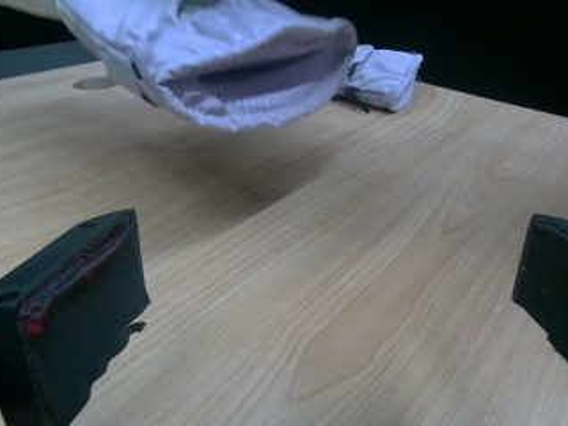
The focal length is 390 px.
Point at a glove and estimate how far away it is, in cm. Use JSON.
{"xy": [238, 63], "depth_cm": 16.7}
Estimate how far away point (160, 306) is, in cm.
16.7
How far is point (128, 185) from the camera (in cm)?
24.7
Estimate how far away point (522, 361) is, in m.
0.149
